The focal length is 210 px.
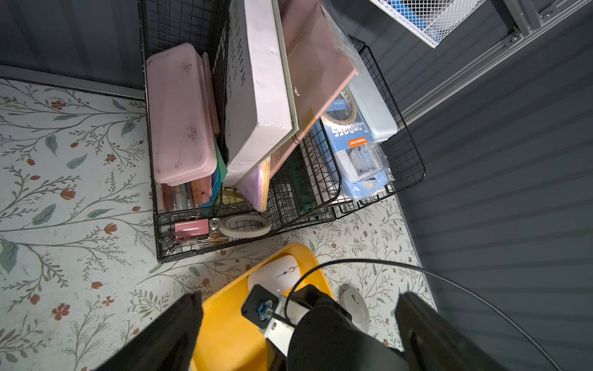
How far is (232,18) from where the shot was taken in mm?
251

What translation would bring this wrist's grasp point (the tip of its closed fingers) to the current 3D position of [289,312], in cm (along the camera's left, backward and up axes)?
(0.7, -14.3, -8.6)

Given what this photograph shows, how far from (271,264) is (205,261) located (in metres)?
0.118

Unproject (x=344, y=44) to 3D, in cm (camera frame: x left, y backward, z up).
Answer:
(-4.6, -19.8, 12.5)

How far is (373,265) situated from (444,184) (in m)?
0.348

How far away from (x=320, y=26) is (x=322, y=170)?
162mm

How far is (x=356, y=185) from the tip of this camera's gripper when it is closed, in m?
0.218

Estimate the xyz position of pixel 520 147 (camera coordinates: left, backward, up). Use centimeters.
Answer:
(-55.8, -51.3, 8.8)

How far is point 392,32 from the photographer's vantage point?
47.1cm

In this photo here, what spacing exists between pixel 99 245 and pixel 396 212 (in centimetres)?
74.2

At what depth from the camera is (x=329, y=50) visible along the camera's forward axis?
21.0cm

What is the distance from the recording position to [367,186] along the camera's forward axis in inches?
11.99

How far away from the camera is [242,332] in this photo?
355mm

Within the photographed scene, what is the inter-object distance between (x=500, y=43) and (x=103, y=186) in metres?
0.908

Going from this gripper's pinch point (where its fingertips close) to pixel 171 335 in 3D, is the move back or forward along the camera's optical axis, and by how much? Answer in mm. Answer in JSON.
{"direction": "back", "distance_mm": 20}

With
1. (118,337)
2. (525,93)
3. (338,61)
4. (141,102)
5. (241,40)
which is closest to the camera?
(338,61)

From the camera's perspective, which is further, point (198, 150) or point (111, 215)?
point (111, 215)

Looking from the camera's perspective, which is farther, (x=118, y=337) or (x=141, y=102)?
(x=141, y=102)

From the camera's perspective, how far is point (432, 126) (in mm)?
682

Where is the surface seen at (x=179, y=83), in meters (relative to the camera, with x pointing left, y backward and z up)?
(0.173, -0.311, 0.142)

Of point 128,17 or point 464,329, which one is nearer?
point 128,17

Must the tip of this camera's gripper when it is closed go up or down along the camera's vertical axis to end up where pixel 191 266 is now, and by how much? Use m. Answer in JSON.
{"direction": "down", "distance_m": 0.079}

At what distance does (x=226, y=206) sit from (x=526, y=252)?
2.371 feet

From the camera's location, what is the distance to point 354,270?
1.727 feet

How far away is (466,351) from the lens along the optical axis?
0.204 ft

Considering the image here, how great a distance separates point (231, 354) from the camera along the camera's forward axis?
33.6cm

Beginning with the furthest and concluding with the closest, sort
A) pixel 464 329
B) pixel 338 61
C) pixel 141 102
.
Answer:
pixel 464 329, pixel 141 102, pixel 338 61
